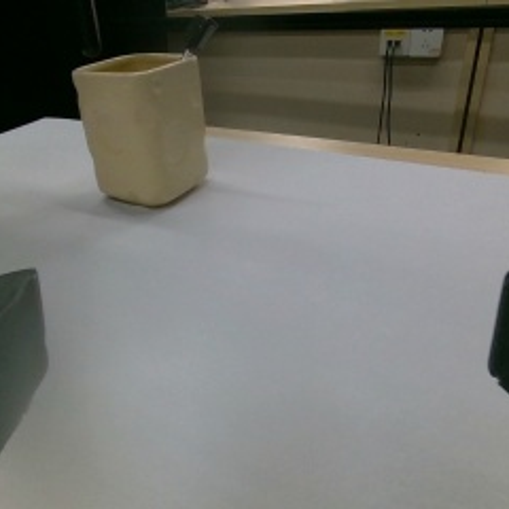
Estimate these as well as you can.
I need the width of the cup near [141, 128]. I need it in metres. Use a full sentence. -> The real-world width of the cup near [141, 128] is close to 0.097 metres.
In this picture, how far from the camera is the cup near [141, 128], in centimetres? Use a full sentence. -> From the viewpoint of this photo, the cup near [141, 128] is 34.2 centimetres away.
